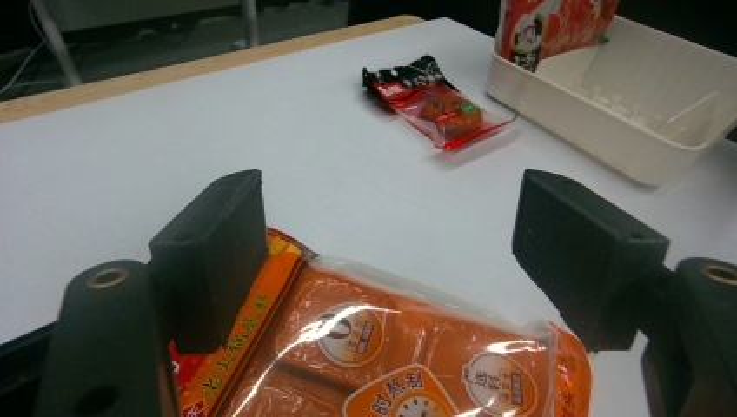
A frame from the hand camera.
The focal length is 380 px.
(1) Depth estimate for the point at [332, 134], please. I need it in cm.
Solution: 36.0
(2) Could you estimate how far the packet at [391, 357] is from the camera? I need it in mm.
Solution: 194
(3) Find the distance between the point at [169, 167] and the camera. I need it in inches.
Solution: 11.8
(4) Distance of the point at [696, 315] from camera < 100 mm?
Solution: Yes
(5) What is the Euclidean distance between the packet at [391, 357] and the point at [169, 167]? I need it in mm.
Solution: 230
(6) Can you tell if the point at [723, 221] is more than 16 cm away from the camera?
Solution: Yes
